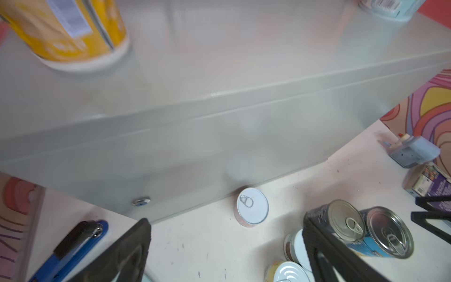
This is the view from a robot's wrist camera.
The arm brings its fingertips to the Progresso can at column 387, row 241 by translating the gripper 31.2 centimetres to the right, 21.4 centimetres down and 12.3 centimetres forward.
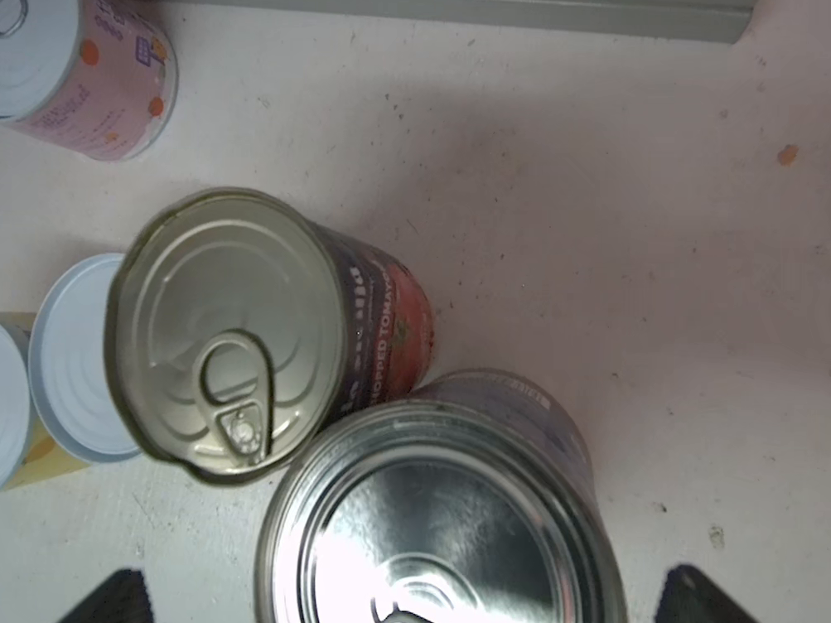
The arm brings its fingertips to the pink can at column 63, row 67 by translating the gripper 13.7 centimetres to the left, 5.8 centimetres up and 18.3 centimetres forward.
